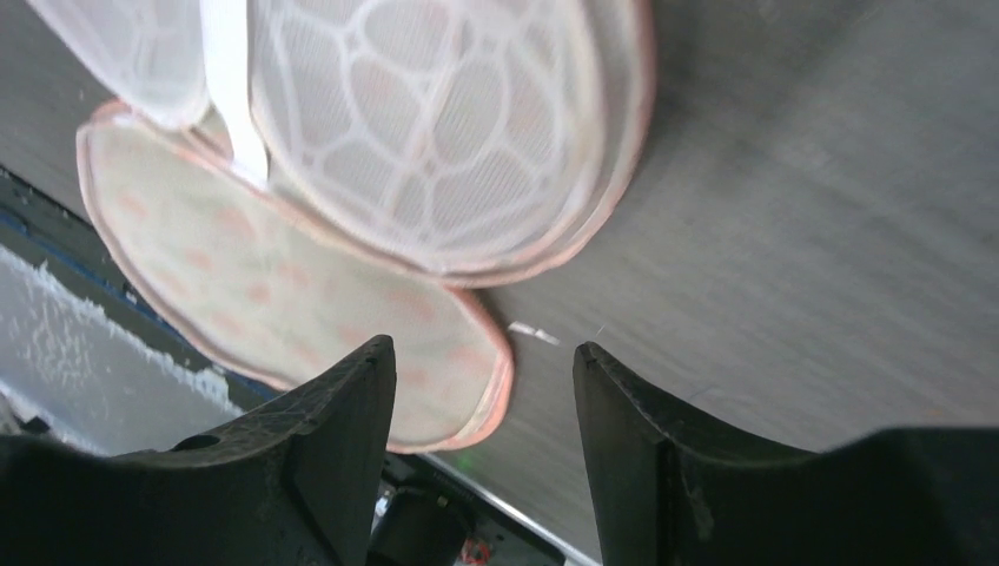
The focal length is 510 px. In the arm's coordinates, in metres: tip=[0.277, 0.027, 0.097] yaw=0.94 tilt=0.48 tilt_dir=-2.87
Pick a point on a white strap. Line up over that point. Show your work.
White strap: pixel (230, 79)
Spot straight below the gripper: (554, 241)
Offset right in the picture ~ -0.146 m
Offset up in the picture ~ 0.053 m
Picture right, in the arm's axes = (cos(yaw), sin(yaw)) = (cos(0.94), sin(0.94)) = (0.590, 0.808)
Picture up, in the arm's axes = (-sin(yaw), cos(yaw)) = (-0.808, 0.590)
Move = offset right * picture right + offset up * picture up = -0.146 * (0.590, 0.808) + 0.053 * (-0.808, 0.590) = (-0.129, -0.087) m
Goal = tip + move = (0.277, 0.027) + (-0.129, -0.087) = (0.148, -0.060) m
Length of the move = sqrt((-0.129)**2 + (-0.087)**2) = 0.156 m
Lined up to begin with (within 0.02 m)? 0.156 >= 0.02, so no
